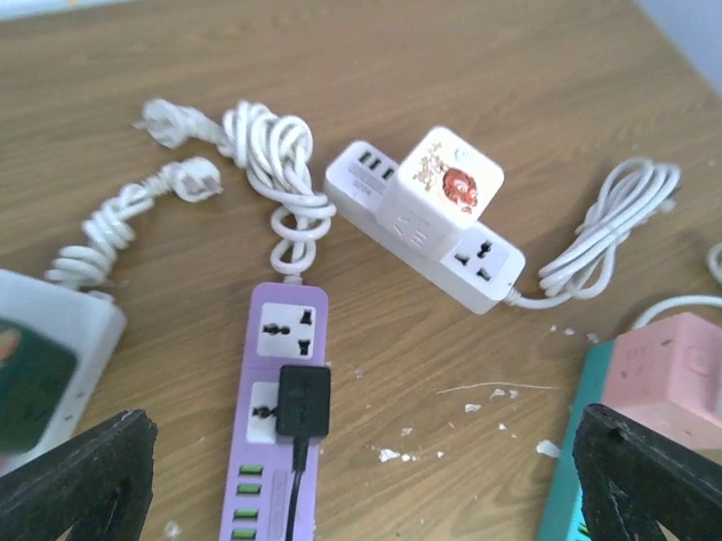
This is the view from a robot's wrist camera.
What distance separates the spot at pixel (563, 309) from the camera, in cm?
35.3

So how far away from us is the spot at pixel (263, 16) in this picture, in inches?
16.6

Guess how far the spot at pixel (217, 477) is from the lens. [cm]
26.5

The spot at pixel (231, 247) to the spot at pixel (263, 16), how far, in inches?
9.6

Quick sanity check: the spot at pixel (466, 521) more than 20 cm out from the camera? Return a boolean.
true

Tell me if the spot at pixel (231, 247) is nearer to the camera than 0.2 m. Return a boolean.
false

